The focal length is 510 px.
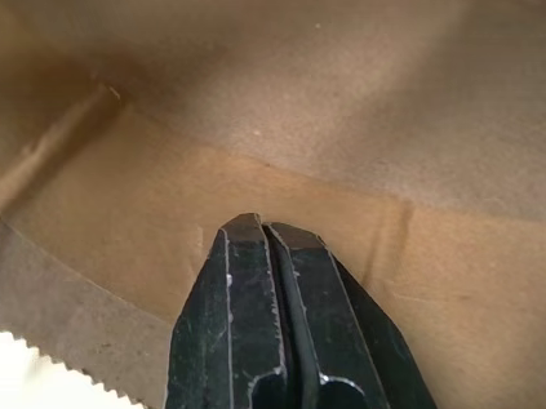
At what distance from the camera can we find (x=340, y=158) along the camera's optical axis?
0.384 feet

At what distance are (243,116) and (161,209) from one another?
0.100 feet

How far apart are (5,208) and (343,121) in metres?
0.076

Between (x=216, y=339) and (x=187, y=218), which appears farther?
(x=187, y=218)

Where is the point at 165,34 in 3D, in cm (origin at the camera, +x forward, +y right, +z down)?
(12.9, -2.8, -4.5)

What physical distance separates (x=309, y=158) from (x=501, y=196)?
4.1 centimetres

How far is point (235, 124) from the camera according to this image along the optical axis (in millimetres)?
122

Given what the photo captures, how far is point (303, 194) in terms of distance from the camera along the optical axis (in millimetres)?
115

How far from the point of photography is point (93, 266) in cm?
10.1

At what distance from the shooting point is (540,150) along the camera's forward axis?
0.376ft

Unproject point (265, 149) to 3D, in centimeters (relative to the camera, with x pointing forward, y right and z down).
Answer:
(12.0, -0.2, -1.3)

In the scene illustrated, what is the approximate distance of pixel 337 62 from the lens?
0.124 meters

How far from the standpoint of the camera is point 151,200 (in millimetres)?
112

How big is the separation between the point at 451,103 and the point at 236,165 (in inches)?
1.99

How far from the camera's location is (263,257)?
7.5 centimetres

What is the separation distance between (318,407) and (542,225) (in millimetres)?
70

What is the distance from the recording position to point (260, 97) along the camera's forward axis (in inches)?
4.84

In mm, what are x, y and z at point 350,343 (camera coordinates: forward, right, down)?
(66, 10, 17)

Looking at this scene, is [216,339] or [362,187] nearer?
[216,339]

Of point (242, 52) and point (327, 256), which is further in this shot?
point (242, 52)

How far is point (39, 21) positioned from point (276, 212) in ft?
0.270
